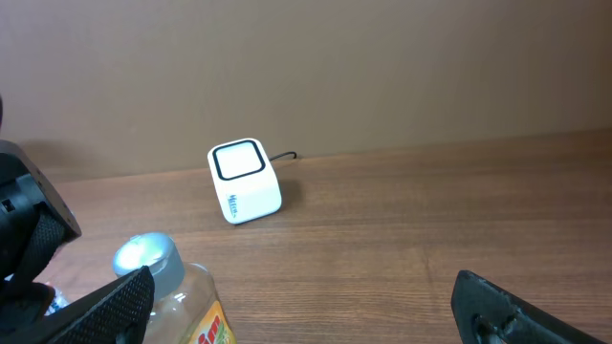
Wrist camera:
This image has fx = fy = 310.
> If I crop the image to keep only what lies right of the gripper, will the bottle seen at [187, 320] still be in the crop?
(A) no
(B) yes
A
> To get closer to the silver cap seen at [149, 249], which way should the gripper slide sideways in the camera's view, left or right?
(A) left
(B) right
A
> Sharing only one half of the picture, left or right, which half would mostly leave out the silver cap seen at [149, 249]?
(A) left
(B) right
B
